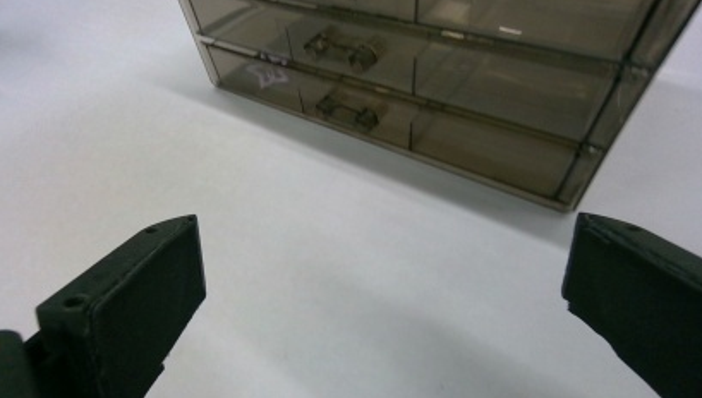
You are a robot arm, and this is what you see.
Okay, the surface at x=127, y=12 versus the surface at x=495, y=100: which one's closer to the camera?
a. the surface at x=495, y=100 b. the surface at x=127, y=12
a.
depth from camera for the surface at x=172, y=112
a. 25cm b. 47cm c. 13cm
a.
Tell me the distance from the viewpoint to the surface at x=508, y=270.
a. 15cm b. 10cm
a.
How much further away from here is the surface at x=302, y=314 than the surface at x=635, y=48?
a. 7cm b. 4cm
b.
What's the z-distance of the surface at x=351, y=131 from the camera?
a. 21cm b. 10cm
a.
